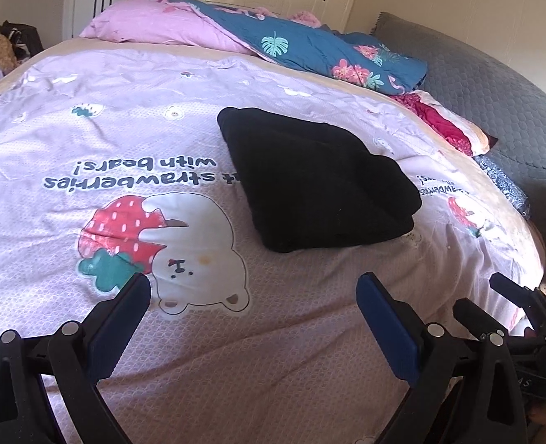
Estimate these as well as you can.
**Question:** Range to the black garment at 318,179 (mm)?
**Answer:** Roughly 245 mm.

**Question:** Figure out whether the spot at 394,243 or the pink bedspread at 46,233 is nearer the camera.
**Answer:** Should be the pink bedspread at 46,233.

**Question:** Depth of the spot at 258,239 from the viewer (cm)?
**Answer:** Somewhere near 24.9 cm.

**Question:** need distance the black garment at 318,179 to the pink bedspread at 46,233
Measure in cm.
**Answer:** About 27.3 cm apart.

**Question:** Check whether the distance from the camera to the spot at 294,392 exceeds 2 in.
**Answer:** yes

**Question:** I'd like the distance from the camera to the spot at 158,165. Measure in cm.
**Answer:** It's about 28.2 cm away.

